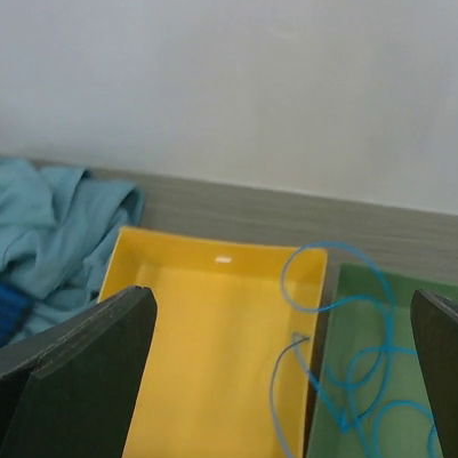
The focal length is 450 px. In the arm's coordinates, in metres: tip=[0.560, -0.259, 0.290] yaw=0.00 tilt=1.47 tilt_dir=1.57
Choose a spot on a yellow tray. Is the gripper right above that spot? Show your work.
Yellow tray: at (201, 404)
Spot straight below the gripper: (283, 445)
Offset right in the image: about -0.070 m
Offset up in the image: about 0.032 m
Image right, in the arm's axes = (cos(yaw), sin(yaw)) = (cos(0.00), sin(0.00)) = (1.000, 0.000)
Image up, in the arm's axes = (-sin(yaw), cos(yaw)) = (0.000, 1.000)
Move = offset right * image right + offset up * image up = -0.070 * (1.000, 0.000) + 0.032 * (0.000, 1.000) = (-0.070, 0.032) m
Target = tip + move = (0.560, -0.259) + (-0.070, 0.032) = (0.490, -0.227) m
Distance to move = sqrt((-0.070)^2 + 0.032^2) = 0.077 m
Lined up (within 0.02 m)? 0.077 >= 0.02, so no
